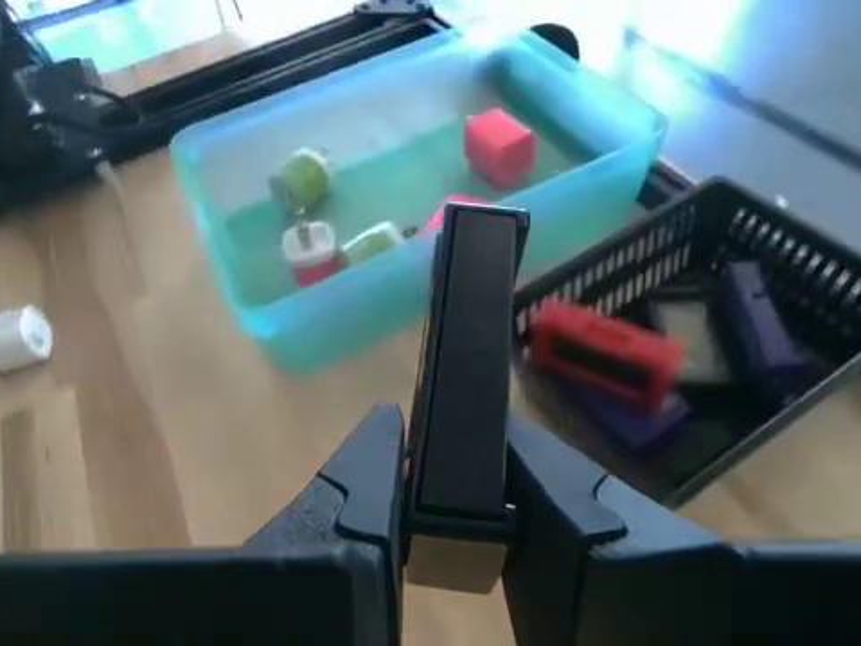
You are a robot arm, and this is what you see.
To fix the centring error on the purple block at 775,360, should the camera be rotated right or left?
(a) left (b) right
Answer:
(b)
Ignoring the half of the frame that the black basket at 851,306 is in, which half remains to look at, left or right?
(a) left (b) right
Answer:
(a)
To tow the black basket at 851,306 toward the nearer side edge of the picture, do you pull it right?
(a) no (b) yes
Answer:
(b)
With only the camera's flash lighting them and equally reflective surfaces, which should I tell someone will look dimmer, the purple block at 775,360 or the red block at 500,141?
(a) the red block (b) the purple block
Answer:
(a)
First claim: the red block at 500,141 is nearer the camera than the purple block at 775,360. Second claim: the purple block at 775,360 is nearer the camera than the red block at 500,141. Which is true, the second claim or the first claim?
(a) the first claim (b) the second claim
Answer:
(b)
